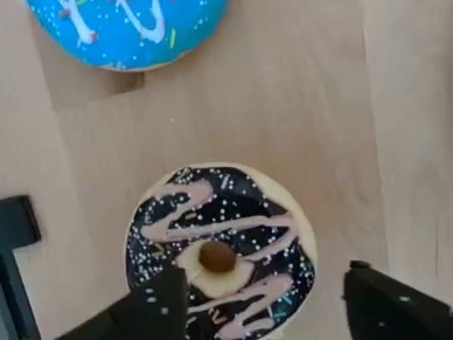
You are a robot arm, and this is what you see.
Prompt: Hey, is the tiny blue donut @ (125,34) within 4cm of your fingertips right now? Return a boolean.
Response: false

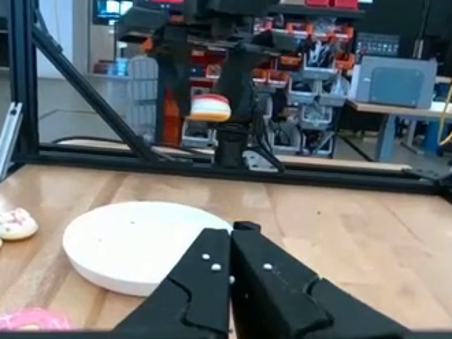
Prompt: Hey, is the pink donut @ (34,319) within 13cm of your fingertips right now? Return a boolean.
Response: false

